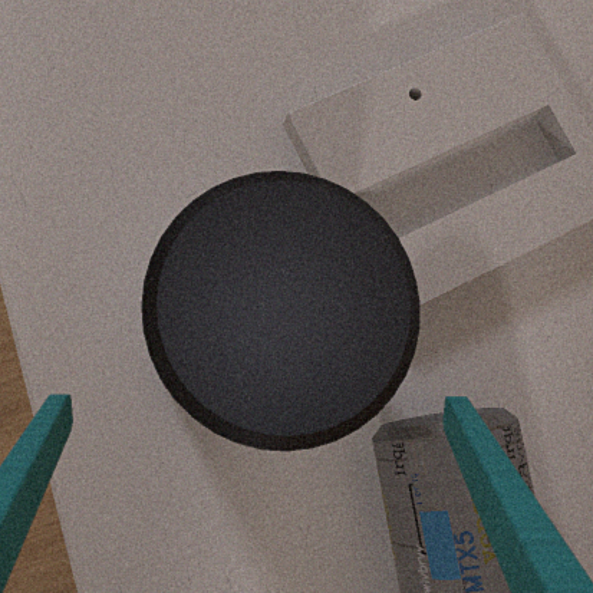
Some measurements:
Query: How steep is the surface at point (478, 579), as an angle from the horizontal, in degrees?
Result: about 16°
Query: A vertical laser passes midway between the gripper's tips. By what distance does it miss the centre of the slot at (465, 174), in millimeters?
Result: about 138 mm
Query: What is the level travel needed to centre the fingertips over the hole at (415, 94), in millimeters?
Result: about 152 mm
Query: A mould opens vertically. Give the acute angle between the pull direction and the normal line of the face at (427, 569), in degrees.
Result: about 52°
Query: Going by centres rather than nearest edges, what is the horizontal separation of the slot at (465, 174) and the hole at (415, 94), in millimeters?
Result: about 40 mm
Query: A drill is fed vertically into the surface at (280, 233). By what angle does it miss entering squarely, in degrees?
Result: about 0°
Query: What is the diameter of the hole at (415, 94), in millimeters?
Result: about 6 mm
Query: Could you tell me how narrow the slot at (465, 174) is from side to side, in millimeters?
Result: about 24 mm
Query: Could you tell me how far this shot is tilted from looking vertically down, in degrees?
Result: about 12°
